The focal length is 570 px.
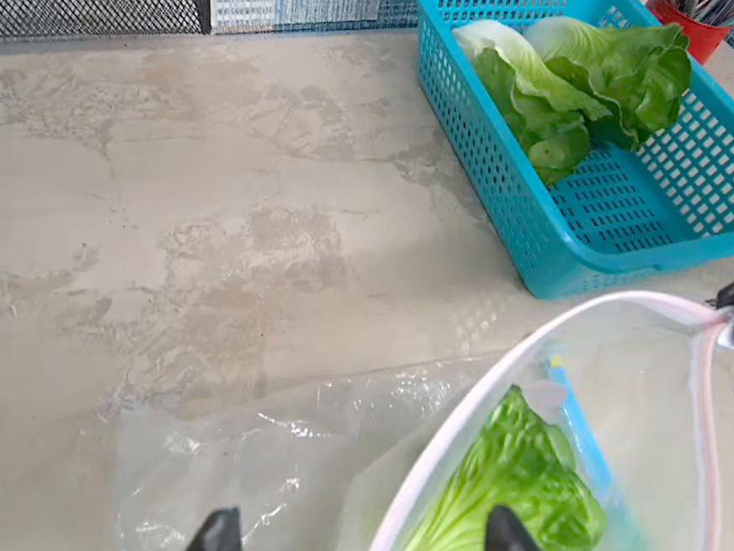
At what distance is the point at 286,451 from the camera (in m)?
0.372

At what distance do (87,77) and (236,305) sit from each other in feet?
0.845

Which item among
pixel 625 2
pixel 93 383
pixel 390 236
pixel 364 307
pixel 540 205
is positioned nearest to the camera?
pixel 93 383

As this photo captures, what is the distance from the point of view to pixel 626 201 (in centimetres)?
55.9

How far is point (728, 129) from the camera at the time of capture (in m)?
0.505

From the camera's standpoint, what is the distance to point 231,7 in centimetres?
58.6

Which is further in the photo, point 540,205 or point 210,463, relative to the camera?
point 540,205

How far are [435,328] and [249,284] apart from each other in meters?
0.145

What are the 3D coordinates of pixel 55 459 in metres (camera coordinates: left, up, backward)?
(0.182, -0.099, -0.343)

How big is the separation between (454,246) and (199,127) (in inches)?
9.71

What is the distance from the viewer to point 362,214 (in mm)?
484

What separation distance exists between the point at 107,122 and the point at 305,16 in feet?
0.876

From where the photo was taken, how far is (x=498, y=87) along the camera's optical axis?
471mm

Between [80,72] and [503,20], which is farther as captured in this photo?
[503,20]

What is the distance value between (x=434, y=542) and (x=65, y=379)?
248 mm

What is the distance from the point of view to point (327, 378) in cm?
40.2

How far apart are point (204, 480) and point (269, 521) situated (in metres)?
0.046

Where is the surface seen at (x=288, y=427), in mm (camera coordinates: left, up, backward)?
(52, -90, -380)

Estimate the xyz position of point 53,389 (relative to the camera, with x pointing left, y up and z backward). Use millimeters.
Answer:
(196, -65, -361)

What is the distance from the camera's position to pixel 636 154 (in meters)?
0.586

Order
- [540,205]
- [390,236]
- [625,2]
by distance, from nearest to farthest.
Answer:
1. [540,205]
2. [390,236]
3. [625,2]

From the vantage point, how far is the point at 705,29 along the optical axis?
0.562 meters

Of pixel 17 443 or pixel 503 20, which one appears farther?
pixel 503 20
